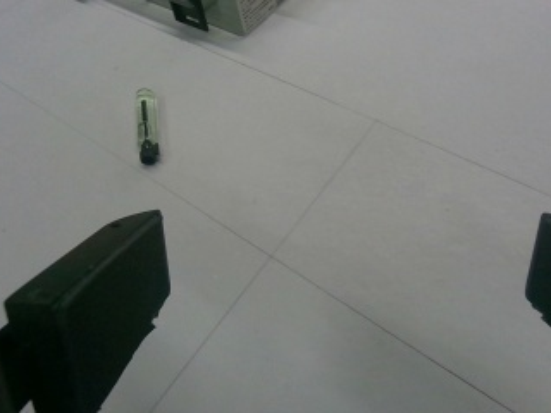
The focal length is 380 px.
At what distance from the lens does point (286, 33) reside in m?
0.246

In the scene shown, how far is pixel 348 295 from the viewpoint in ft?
0.508

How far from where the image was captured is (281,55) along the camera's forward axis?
235 mm

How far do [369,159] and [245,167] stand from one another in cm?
6.4

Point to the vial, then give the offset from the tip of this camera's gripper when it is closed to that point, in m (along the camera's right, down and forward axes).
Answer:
[145,126], offset (-0.090, -0.050, 0.102)

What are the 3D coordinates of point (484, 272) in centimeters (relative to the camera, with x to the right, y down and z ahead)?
(8.8, 2.8, 14.9)

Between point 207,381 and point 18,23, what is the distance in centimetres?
30.5

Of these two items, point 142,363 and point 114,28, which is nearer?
point 142,363

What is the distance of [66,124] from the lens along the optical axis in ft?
0.771

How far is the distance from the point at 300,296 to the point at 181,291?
0.053m

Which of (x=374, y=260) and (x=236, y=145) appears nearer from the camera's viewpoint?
(x=374, y=260)

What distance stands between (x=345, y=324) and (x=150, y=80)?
191mm

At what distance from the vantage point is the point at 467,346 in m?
0.137

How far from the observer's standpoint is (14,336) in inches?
2.41

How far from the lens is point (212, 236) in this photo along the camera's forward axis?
0.180m

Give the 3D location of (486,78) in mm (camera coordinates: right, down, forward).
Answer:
(120, -73, 201)

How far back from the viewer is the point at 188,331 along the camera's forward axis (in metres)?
0.159

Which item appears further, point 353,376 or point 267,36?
point 267,36
